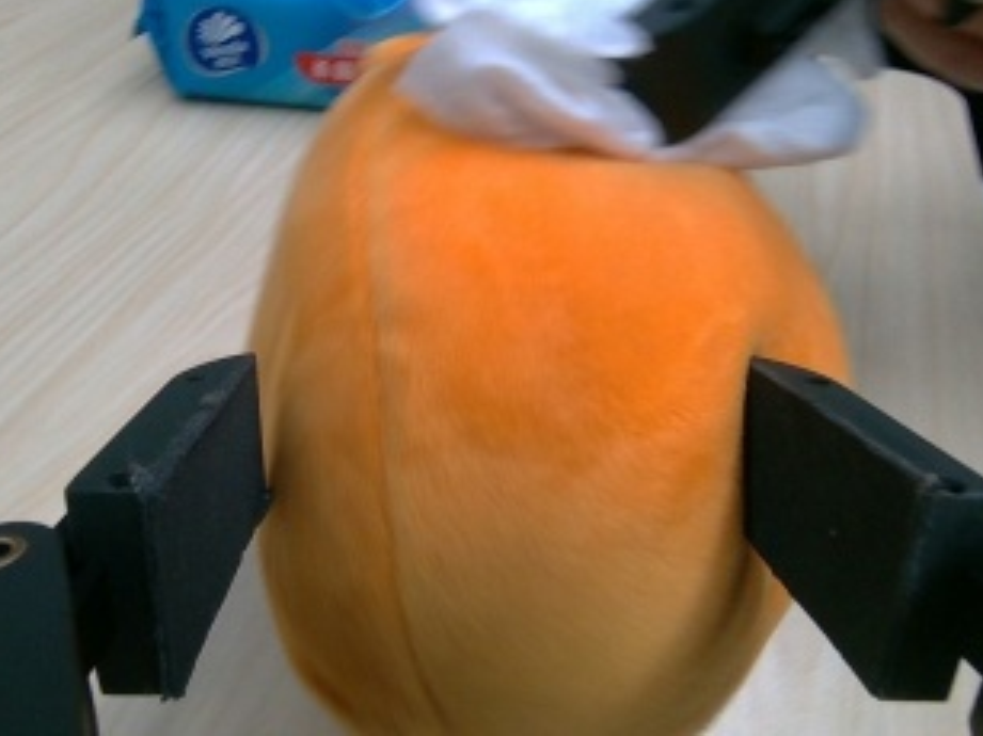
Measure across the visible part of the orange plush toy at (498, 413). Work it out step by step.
Actual size ≈ 6.5 cm
Edges: (261, 353), (739, 474)
Size in the image = √((739 − 261)² + (474 − 353)²) = 493 px
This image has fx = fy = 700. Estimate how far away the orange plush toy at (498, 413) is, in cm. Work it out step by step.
Distance = focal length × actual size ÷ size in the image = 700 × 6.5 ÷ 493 = 9.2 cm
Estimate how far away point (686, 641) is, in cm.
8.2
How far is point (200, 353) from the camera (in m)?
0.221
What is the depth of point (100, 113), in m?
0.311
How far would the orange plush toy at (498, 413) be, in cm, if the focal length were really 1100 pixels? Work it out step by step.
Distance = focal length × actual size ÷ size in the image = 1100 × 6.5 ÷ 493 = 14.5 cm
